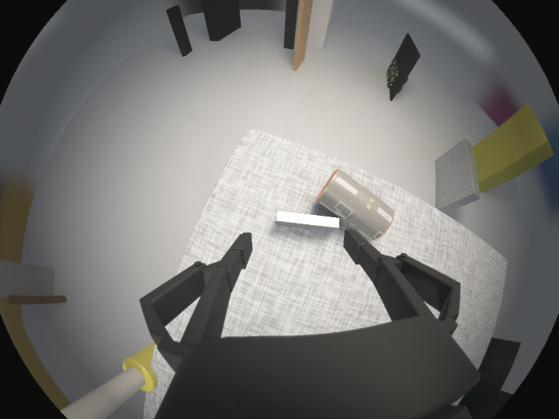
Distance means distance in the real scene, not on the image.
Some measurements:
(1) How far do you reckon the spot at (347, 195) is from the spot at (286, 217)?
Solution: 4 inches
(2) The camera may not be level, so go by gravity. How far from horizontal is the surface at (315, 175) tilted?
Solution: 0 degrees
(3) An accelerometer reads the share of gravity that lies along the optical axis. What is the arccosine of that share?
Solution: 15 degrees
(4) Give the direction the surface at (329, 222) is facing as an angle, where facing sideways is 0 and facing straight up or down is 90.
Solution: 89 degrees
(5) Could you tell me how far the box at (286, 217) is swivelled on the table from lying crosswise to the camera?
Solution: 7 degrees
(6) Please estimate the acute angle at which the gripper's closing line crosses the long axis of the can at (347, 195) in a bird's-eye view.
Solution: 37 degrees
